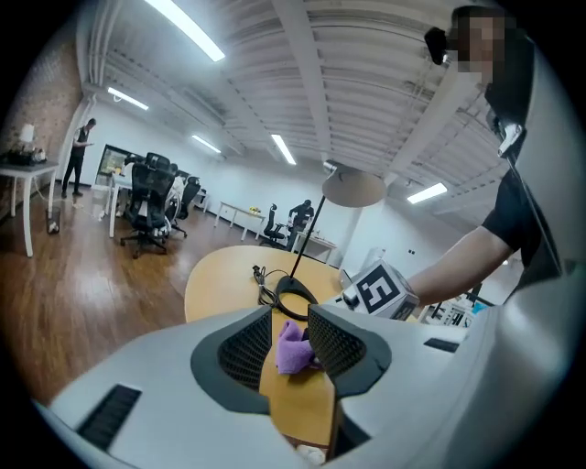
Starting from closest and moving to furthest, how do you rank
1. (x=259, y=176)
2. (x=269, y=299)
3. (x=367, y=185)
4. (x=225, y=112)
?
1. (x=367, y=185)
2. (x=269, y=299)
3. (x=225, y=112)
4. (x=259, y=176)

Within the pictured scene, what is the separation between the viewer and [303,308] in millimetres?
382

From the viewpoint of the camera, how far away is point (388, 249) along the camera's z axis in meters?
3.262

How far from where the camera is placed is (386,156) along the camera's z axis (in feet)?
7.683

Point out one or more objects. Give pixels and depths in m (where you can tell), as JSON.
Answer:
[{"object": "lamp", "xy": [352, 188], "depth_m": 0.285}, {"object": "cloth", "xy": [294, 346]}]

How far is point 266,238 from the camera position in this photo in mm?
4325

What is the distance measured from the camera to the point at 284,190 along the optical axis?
4118 millimetres

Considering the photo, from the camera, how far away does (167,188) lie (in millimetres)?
1138

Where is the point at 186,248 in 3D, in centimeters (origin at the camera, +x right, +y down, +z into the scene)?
(-159.0, 23.9, 179.9)

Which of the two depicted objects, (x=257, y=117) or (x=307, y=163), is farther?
(x=307, y=163)

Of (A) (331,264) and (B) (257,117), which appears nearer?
(B) (257,117)

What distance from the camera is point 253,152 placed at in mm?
4386

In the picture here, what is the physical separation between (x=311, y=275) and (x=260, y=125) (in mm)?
3562

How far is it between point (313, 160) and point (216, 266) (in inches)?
167.27

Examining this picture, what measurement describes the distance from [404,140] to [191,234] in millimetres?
4261

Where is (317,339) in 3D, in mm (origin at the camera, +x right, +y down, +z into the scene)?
(20, 81, 89)

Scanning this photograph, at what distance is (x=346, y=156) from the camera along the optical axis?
9.287ft

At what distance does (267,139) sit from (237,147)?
1.598m
